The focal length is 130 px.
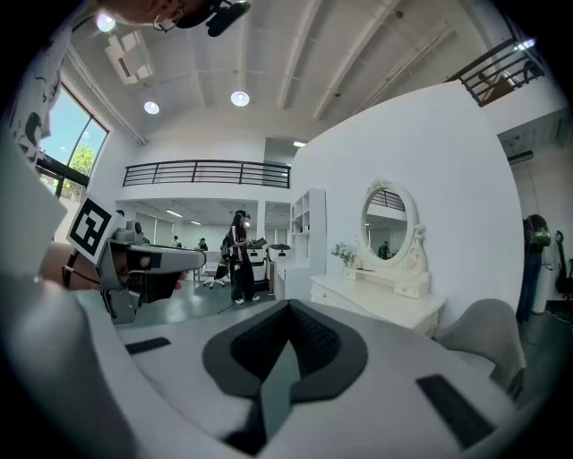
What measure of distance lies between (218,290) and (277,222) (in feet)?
10.434

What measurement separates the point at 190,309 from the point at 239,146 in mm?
4659

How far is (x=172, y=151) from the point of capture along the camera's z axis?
3.462 m

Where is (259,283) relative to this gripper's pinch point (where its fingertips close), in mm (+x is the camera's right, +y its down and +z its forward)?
(-667, 1111, 2873)

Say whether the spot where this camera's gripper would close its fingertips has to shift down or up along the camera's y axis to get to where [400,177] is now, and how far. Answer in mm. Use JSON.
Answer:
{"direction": "up", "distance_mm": 462}

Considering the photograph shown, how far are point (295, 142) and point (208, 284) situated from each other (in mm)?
5323

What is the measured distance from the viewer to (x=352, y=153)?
129.8cm

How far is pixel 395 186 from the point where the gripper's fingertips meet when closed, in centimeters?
114.7

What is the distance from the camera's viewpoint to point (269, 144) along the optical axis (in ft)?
14.028

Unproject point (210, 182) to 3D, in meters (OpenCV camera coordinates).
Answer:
(-2.312, -1.509, 3.586)

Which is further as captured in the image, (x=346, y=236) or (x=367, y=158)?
(x=346, y=236)

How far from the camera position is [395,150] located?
2.609ft

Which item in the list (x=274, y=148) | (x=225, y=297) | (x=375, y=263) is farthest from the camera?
(x=274, y=148)

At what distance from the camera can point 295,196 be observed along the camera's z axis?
3.443 meters

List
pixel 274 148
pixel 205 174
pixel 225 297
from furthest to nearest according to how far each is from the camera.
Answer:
pixel 274 148 > pixel 205 174 > pixel 225 297

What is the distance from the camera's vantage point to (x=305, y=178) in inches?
106.57

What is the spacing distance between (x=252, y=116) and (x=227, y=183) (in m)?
2.756

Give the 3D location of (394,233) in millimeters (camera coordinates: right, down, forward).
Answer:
(801, 3, 876)

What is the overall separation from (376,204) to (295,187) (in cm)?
254.4

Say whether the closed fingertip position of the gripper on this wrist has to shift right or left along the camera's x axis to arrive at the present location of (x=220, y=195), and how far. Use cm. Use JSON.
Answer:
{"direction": "left", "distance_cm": 195.1}

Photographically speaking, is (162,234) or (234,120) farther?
(162,234)

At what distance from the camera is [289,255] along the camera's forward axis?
3066 mm

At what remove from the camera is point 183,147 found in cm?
354.8

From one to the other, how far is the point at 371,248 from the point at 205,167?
4675 mm

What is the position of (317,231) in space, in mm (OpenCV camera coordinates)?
(405, -19, 1876)

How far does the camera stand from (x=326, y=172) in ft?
6.135

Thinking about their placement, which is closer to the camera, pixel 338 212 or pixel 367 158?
pixel 367 158
